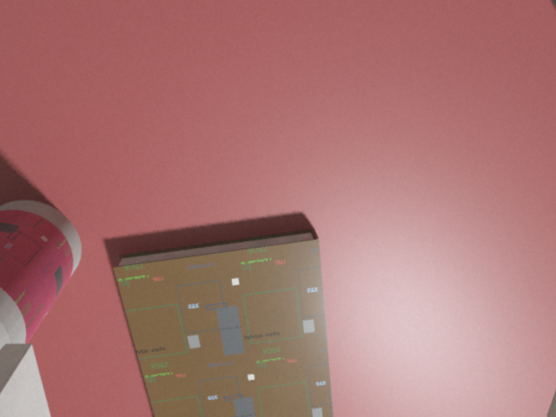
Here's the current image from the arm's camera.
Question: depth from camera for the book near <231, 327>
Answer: 10.7 in

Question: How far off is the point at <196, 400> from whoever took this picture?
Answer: 11.4 in

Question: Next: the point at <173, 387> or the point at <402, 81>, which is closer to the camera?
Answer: The point at <402, 81>

